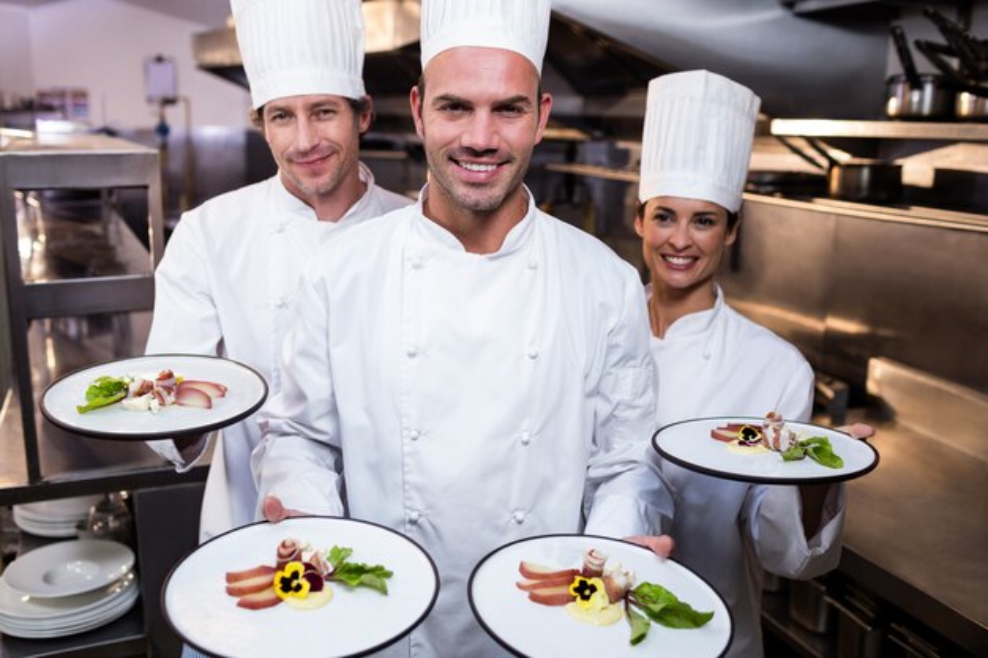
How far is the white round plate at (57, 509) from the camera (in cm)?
253.5
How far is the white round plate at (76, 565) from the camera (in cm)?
232.0
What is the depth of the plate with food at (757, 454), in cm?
148.8
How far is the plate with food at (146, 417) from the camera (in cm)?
153.9
